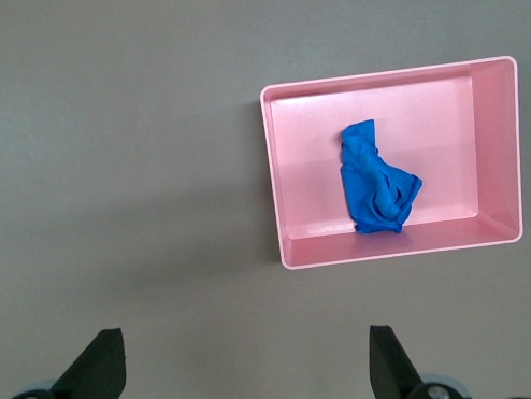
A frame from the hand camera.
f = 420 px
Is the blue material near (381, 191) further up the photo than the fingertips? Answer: yes
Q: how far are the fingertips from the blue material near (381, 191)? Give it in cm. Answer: 42.6 cm
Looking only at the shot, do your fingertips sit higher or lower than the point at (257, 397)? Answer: higher
